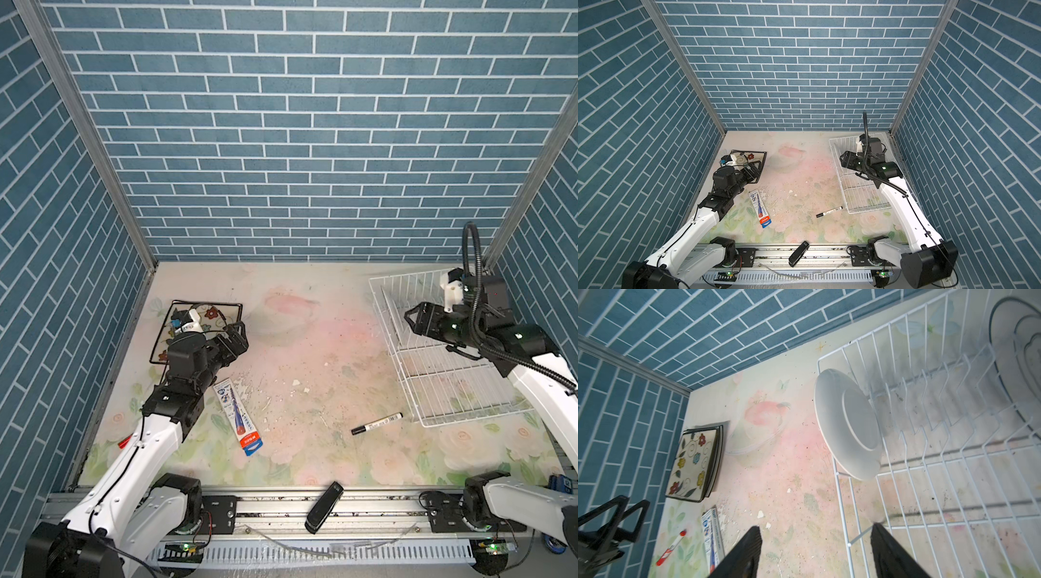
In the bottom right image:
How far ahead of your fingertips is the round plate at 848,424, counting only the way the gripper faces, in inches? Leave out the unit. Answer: 6.0
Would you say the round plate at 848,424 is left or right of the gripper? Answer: right
